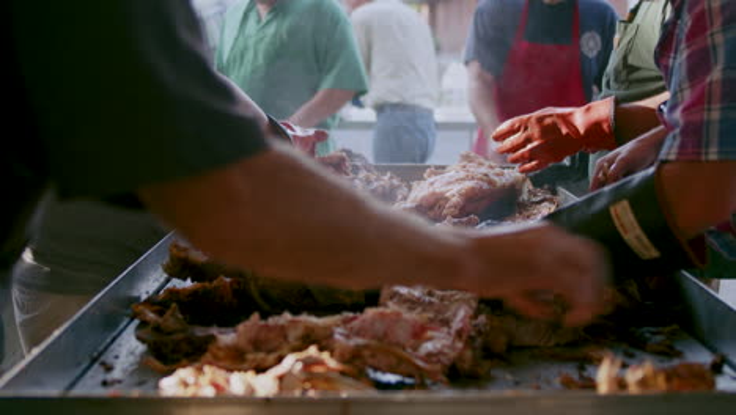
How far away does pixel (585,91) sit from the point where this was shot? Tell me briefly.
I'd say 2.99 metres.
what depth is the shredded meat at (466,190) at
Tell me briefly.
It's about 2.14 metres away.
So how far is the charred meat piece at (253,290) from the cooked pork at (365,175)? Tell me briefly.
Estimated: 0.69 metres.
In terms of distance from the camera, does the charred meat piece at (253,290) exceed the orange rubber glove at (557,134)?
no
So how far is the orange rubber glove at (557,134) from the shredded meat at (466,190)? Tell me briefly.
About 0.22 metres apart.
